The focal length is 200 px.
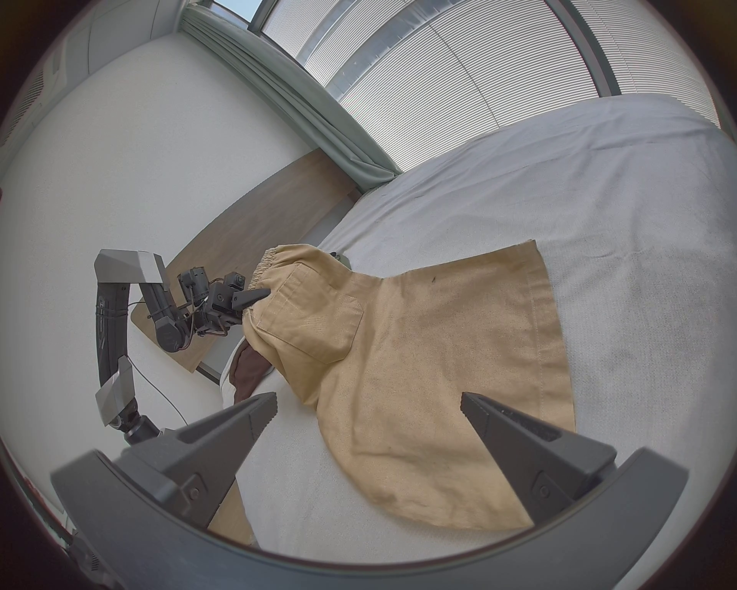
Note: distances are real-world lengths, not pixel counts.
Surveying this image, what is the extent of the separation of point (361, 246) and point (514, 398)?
1.743ft

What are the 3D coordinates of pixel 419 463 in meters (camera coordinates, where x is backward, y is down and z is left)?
(-0.131, 0.137, -0.042)

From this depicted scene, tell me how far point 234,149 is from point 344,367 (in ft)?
4.355

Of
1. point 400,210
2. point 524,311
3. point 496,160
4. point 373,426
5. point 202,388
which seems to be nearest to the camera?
point 524,311

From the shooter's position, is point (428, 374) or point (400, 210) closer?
point (428, 374)

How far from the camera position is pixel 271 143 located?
3.245 ft

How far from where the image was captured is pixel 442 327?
0.213 meters

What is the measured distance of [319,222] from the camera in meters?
1.138

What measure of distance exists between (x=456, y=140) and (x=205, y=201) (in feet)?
4.478

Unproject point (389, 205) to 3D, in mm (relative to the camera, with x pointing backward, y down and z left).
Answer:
(-702, -336, -80)

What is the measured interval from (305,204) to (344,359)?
42.51 inches

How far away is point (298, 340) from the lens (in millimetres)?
253

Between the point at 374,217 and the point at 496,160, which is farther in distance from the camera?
the point at 374,217

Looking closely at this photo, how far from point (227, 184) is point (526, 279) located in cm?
126.4

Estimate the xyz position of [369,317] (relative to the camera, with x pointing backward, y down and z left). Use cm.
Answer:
(-31.2, 3.5, -0.2)

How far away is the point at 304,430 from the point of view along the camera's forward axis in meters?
0.234

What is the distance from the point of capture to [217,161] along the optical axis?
795mm

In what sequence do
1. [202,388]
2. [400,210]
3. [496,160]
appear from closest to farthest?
1. [496,160]
2. [400,210]
3. [202,388]

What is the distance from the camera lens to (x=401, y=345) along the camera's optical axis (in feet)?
0.780

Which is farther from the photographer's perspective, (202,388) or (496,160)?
(202,388)

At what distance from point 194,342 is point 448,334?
1.001 meters

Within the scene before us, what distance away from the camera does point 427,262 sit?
0.316m

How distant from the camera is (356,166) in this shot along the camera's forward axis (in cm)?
112.1
